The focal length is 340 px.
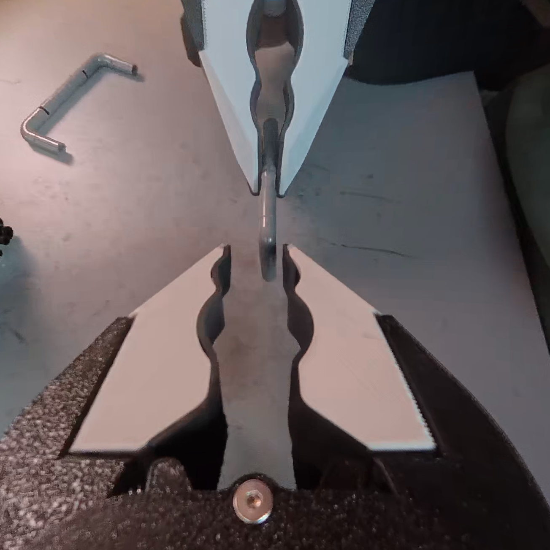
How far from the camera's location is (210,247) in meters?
0.188

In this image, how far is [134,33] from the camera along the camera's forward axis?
255 millimetres

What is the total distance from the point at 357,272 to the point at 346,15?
116mm

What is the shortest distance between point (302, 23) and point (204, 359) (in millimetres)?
145

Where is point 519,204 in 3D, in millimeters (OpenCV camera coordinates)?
(151, -43, 218)

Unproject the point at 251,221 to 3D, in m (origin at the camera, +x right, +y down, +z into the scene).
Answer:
(-0.014, -0.030, 0.197)

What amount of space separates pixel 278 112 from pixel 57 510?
237 mm

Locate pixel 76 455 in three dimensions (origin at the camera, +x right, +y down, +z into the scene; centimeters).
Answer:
(-3.6, 3.3, 6.0)

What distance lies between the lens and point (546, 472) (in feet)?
0.508

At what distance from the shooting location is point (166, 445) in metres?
0.063

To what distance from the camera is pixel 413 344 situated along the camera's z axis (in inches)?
3.46

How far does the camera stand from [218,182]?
0.679 ft

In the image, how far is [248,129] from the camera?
155 millimetres

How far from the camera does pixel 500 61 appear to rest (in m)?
0.272

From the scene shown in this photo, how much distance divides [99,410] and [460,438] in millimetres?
72

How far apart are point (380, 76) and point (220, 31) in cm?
14.6

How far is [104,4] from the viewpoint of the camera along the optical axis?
0.266 meters
